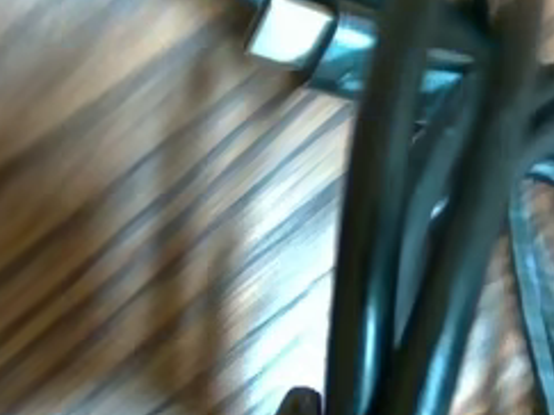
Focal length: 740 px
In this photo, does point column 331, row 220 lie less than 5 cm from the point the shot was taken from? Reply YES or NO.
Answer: NO
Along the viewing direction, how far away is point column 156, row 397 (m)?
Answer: 0.111 m
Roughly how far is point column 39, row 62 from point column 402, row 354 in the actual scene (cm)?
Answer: 5.9 cm
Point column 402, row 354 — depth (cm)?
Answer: 6.7 cm
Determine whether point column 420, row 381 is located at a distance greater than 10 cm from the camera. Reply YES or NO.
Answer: NO
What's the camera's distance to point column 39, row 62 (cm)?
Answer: 9.6 cm
